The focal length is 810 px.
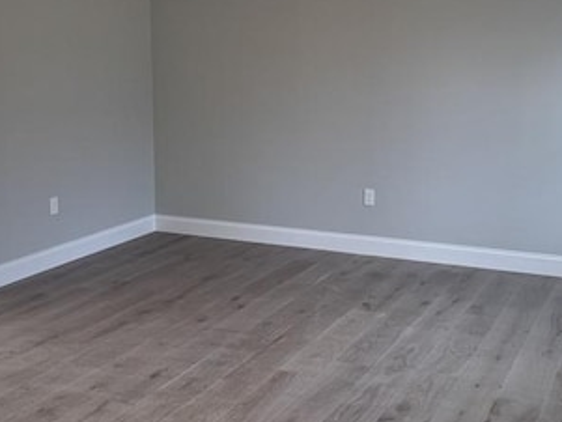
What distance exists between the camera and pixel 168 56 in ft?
20.8

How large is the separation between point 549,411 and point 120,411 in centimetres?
179

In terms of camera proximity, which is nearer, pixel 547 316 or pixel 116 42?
pixel 547 316

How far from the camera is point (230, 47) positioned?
20.0 feet

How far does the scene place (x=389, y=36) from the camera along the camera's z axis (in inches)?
219

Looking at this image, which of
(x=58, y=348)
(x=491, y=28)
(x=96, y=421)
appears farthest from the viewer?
(x=491, y=28)

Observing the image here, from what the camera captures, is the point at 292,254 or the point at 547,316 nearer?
the point at 547,316

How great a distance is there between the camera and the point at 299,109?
19.6 feet

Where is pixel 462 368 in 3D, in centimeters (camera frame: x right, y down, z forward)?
(85, 74, 388)

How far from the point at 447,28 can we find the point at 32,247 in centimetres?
314

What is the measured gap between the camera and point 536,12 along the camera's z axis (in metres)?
5.12

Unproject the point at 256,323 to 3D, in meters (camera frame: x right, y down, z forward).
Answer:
(-0.14, 0.62, 4.49)

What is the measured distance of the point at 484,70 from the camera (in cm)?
532

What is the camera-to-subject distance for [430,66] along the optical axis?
548cm

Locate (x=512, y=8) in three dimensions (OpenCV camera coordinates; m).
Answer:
(1.49, -1.31, 5.18)

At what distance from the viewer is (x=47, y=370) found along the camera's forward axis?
3814 mm

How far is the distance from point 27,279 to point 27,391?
1.80 metres

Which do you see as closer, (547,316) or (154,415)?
(154,415)

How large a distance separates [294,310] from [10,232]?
193 centimetres

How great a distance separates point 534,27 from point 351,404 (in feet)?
9.53

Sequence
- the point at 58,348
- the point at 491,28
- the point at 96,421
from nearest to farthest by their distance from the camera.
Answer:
the point at 96,421 → the point at 58,348 → the point at 491,28

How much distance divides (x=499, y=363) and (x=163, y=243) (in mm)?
3062

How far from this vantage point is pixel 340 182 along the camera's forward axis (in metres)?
5.93
